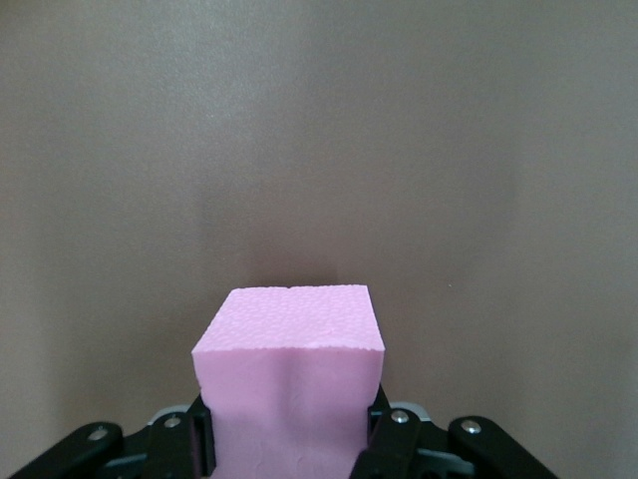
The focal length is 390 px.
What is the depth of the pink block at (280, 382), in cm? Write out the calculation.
Real span: about 5.7 cm
Endpoints: (198, 382), (379, 382)
Span in pixels = 379 - 198 = 181 px
Distance from the camera = focal length * real span / span in pixels = 390 * 5.7 / 181 = 12.3 cm
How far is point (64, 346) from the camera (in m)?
0.182
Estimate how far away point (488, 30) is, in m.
0.170
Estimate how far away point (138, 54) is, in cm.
16.6
